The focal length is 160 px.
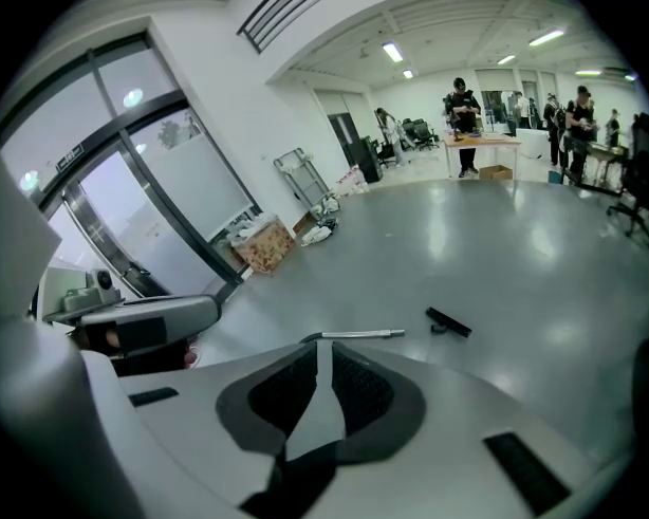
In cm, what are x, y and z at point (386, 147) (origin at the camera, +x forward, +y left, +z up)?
(450.8, -203.5, 372.6)

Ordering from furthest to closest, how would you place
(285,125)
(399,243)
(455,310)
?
(285,125) > (399,243) > (455,310)

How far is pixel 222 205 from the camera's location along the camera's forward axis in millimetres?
1851

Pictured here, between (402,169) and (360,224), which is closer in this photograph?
(360,224)

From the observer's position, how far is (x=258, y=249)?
176.9 cm

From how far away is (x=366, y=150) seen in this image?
10.473 feet

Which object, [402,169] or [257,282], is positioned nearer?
[257,282]

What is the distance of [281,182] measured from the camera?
2.145 metres

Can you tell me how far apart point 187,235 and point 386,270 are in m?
2.113

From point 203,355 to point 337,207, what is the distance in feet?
8.557

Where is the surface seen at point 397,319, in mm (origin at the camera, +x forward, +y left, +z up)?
(837, -422, -345)

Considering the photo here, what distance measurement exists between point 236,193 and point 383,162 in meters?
4.385

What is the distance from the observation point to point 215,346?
4.402 ft

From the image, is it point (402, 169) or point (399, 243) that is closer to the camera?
point (399, 243)

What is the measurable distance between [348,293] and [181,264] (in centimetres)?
187.7

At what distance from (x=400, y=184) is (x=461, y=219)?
4.475 ft

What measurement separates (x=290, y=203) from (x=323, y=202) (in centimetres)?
54.7

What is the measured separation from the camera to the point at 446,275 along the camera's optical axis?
2.871 feet

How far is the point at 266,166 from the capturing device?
195.0 centimetres

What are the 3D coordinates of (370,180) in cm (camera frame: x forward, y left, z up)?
(362.0, -112.0, 194.6)

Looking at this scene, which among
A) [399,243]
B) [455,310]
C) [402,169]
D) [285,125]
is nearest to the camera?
[455,310]

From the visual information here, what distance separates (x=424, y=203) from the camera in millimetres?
1563

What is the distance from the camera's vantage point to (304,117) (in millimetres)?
2340
